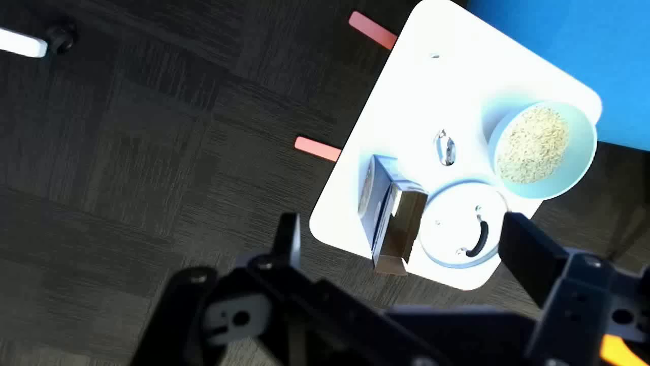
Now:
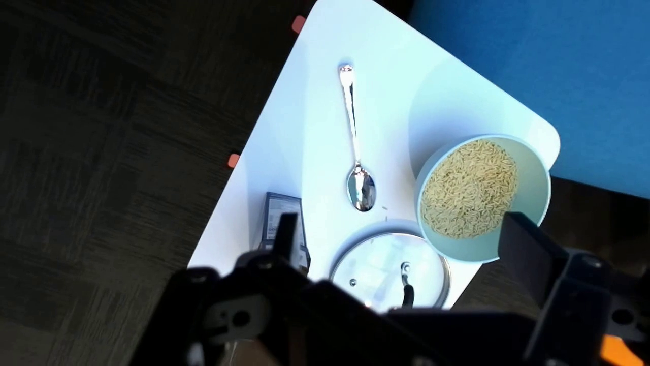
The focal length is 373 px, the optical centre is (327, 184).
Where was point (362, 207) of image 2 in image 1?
[447, 162]
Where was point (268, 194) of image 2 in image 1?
[374, 156]
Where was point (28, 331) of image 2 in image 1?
[128, 297]
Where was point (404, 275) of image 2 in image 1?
[478, 215]
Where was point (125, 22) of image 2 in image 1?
[207, 27]
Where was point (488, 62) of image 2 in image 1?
[535, 44]
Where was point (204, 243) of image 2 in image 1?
[326, 195]
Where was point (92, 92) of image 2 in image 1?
[180, 89]
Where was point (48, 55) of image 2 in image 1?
[145, 59]
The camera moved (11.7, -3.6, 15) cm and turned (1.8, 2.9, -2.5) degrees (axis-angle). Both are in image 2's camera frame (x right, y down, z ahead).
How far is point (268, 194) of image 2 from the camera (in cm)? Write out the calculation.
Same point in image 1: (374, 156)
Lens distortion: small
With the camera's turn undone = (374, 156) rotated by (-1.8, -2.9, 2.5) degrees = (356, 170)
Disparity in x = 356 - 268 = 88 px
Pixels from centre = 356 - 327 = 29 px
Depth = (focal length × move right - pixels from centre × move ahead) / disparity = (373 × 11.7 - 29 × 15) / 88 = (4364.1 - 435) / 88 = 3929.1 / 88 = 44.6 cm
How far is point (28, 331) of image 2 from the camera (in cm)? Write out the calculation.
Same point in image 1: (128, 297)
Lens distortion: small
With the camera's turn undone = (128, 297) rotated by (-1.8, -2.9, 2.5) degrees = (96, 304)
Disparity in x = 96 - 28 = 68 px
Pixels from centre = 96 - 327 = -231 px
Depth = (focal length × move right - pixels from centre × move ahead) / disparity = (373 × 11.7 - (-231) × 15) / 68 = (4364.1 - (-3465)) / 68 = 7829.1 / 68 = 115.1 cm
